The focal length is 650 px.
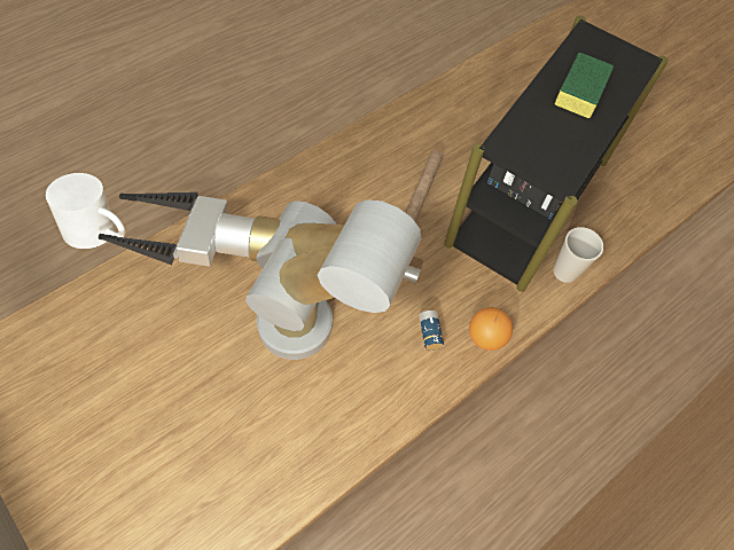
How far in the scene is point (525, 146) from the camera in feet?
3.163

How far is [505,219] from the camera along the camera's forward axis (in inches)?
41.67

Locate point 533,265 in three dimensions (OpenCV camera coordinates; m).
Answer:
(0.280, -0.016, 1.076)

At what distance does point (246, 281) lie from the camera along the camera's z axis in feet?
3.754

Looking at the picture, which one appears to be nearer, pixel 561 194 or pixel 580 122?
pixel 561 194

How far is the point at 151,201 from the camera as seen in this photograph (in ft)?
3.500

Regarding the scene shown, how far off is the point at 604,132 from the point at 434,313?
39.7cm

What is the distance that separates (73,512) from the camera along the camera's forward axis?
37.52 inches

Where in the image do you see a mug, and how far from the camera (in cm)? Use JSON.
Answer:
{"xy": [82, 210], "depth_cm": 98.9}

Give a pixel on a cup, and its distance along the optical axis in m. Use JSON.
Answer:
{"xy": [580, 246], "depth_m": 1.149}

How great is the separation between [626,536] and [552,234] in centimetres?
59.7

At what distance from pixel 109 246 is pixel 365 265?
1.737m

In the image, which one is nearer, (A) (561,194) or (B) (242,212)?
(A) (561,194)

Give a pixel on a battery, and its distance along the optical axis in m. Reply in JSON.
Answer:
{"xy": [431, 330], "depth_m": 1.081}

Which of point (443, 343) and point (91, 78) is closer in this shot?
point (443, 343)

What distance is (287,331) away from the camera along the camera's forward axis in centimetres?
104.1

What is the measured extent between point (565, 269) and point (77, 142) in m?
1.995

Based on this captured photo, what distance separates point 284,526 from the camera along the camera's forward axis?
95.7 cm

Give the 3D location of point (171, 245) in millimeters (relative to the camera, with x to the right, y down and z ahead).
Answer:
(-302, -45, 1008)

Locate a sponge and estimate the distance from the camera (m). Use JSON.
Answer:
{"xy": [584, 85], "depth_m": 0.980}

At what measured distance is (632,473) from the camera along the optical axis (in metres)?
1.731
